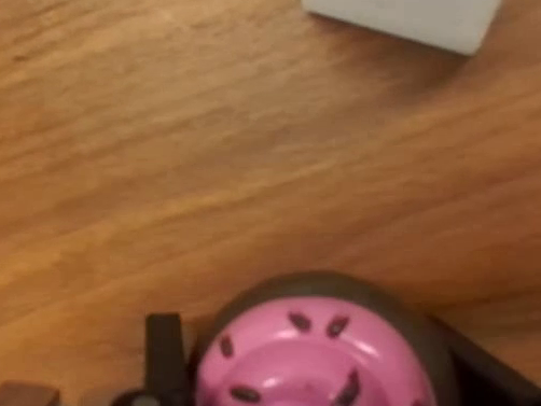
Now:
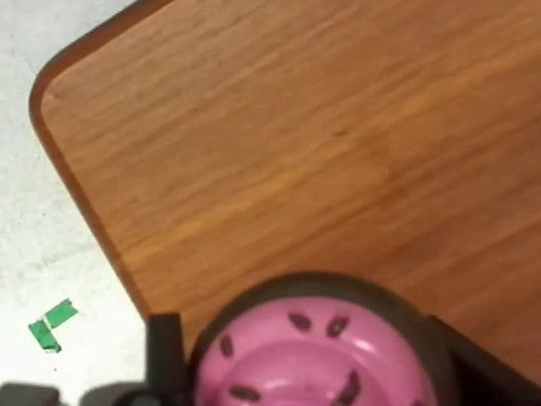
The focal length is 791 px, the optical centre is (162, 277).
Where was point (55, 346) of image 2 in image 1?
hidden
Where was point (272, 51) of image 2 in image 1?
out of view
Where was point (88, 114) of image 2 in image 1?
out of view
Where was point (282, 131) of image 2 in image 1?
out of view
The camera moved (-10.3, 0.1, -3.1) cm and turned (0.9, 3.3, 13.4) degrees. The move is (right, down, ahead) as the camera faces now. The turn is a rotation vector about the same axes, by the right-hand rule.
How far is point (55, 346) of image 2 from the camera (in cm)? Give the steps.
Same point in image 1: hidden, so can't triangulate
Depth: about 102.0 cm
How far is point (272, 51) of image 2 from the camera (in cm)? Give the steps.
Same point in image 1: out of view, so can't triangulate
Depth: about 21.3 cm
